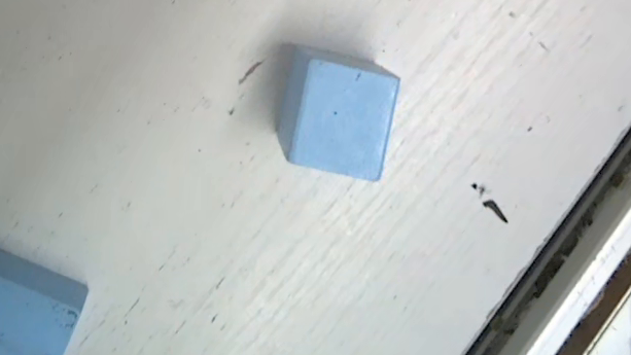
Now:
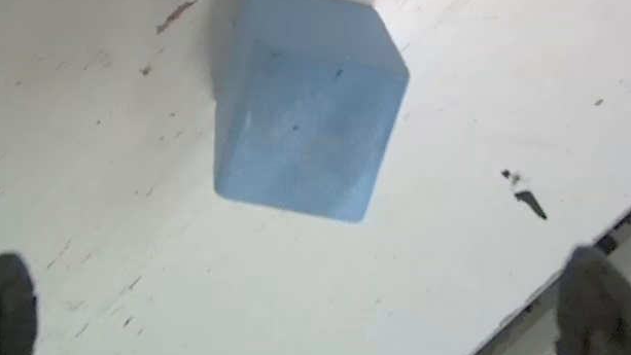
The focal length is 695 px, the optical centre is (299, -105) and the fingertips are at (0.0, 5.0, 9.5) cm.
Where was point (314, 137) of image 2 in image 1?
[346, 119]
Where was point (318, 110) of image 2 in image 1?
[347, 100]
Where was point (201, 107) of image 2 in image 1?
[266, 138]
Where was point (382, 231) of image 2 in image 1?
[394, 232]
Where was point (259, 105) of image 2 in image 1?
[310, 102]
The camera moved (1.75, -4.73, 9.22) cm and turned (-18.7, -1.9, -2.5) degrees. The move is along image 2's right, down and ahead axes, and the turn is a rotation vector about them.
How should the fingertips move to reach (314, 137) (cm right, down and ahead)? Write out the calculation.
In image 1: (346, 119)
Lens distortion: small
With the camera's turn undone = (346, 119) rotated by (18.7, 1.9, 2.5) degrees = (362, -113)
Parallax in y = -113 − 137 = -250 px
Pixels from centre = -113 − (-105) = -8 px
Depth = (focal length × move down − pixels from centre × move ahead) ÷ parallax = (695 × (-4.73) − (-8) × 9.22) ÷ (-250) = (-3287.35 − (-73.76)) ÷ (-250) = -3213.59 ÷ (-250) = 12.9 cm
Right of the camera ≈ 0.3 cm
Down from the camera ≈ 4.2 cm
Offset = (right, down, depth) − fingertips = (0.3, 4.2, 12.9) − (0.0, 5.0, 9.5) = (0.3, -0.8, 3.4) cm
Between the fingers? no
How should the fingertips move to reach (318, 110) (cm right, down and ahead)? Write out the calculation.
In image 1: (347, 100)
Lens distortion: small
With the camera's turn undone = (347, 100) rotated by (18.7, 1.9, 2.5) degrees = (364, -130)
Parallax in y = -130 − 110 = -240 px
Pixels from centre = -130 − (-105) = -25 px
Depth = (focal length × move down − pixels from centre × move ahead) ÷ parallax = (695 × (-4.73) − (-25) × 9.22) ÷ (-240) = (-3287.35 − (-230.5)) ÷ (-240) = -3056.85 ÷ (-240) = 12.7 cm
Right of the camera ≈ 0.4 cm
Down from the camera ≈ 3.7 cm
Offset = (right, down, depth) − fingertips = (0.4, 3.7, 12.7) − (0.0, 5.0, 9.5) = (0.4, -1.3, 3.2) cm
Between the fingers? no
